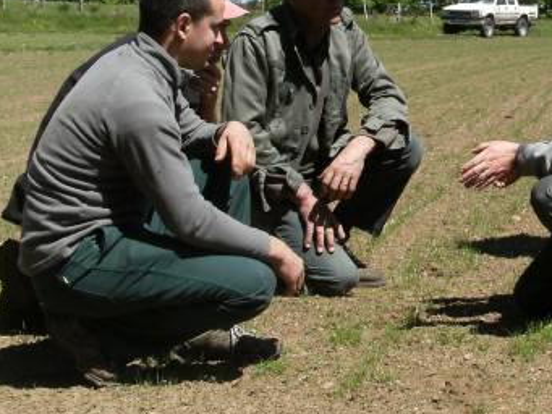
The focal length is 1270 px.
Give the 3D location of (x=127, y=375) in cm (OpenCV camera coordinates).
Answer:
(-55, 63, 477)

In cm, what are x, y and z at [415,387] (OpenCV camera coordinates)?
(50, 65, 457)

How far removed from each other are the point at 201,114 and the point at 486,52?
26.0 meters

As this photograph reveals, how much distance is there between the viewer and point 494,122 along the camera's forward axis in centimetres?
1358

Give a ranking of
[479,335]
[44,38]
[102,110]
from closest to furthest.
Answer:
[102,110] < [479,335] < [44,38]

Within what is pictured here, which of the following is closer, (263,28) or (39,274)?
(39,274)

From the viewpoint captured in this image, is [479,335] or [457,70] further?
[457,70]

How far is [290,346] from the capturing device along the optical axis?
5.19 metres

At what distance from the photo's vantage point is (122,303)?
455 centimetres

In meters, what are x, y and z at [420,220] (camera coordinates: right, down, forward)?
(0.90, 0.09, 7.88)

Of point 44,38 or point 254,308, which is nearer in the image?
point 254,308

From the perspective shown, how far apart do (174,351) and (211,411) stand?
0.71 metres

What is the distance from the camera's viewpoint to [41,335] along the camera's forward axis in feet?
17.8

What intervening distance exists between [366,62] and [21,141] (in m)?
6.48

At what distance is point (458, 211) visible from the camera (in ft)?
26.9

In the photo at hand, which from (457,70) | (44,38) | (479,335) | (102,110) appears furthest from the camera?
(44,38)

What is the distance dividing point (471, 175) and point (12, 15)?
41.4m

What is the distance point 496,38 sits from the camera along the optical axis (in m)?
45.1

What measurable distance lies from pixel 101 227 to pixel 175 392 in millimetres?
646

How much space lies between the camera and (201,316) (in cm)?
459

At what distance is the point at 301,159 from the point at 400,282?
2.58ft

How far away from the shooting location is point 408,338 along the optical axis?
520cm

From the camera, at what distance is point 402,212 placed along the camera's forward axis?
26.7 ft
